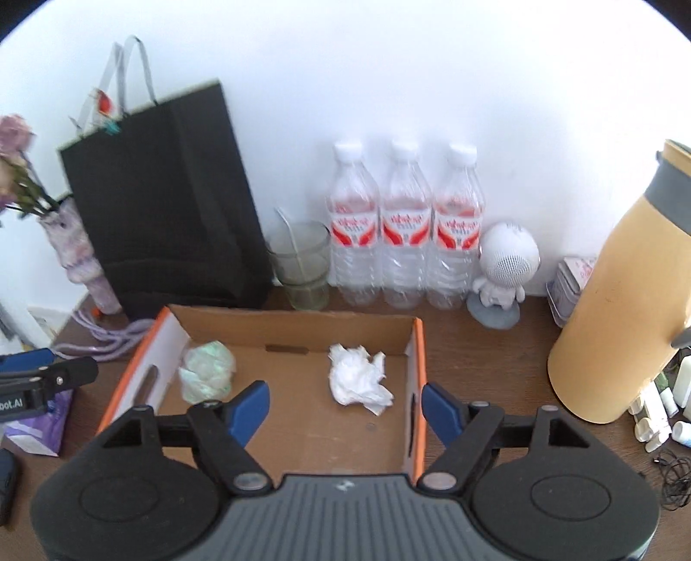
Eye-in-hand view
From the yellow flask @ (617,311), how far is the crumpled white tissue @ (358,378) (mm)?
Straight line: 279 mm.
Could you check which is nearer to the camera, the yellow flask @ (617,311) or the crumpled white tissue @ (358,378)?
Pretty sure it's the yellow flask.
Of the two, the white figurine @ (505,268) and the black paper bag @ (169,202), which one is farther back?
The white figurine is farther.
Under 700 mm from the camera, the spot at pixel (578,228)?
yep
